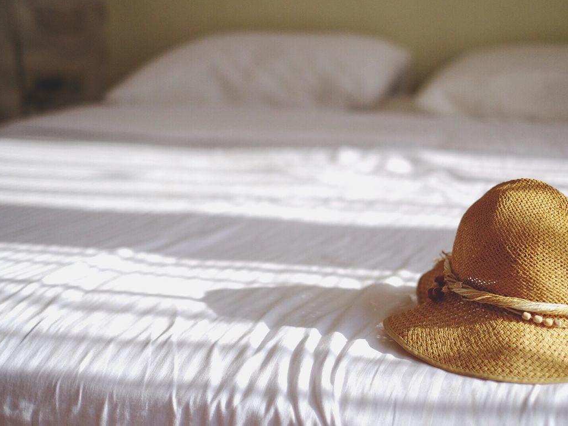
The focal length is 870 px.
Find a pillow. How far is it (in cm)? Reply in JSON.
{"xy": [269, 71], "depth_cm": 222.8}
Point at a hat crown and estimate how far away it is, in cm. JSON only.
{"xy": [534, 247], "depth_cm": 83.8}
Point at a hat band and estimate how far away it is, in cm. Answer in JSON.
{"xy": [539, 307], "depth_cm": 83.2}
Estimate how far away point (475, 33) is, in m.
2.375
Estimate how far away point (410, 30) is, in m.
2.457
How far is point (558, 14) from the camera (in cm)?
226.8
